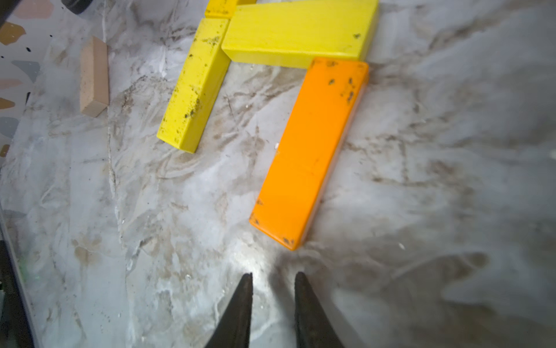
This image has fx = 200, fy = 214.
### Could you tell me how far to the left or right the pale bare wood block is from the fingers? I need it in mm. Just the number. Positive means right.
-198

### Could you tell me how far to the left or right the orange leg is from the fingers? I need it in mm. Just the number. Positive means right.
16

### Suppose you drive the end effector forward by 50 millimeters. Would you still come up short of the orange leg?
no

### Going by the picture from the wrist, should the gripper shift up or shift down to point at the pale bare wood block?
up

### Going by the picture from the wrist, should the gripper shift up or shift down to point at the orange leg?
up

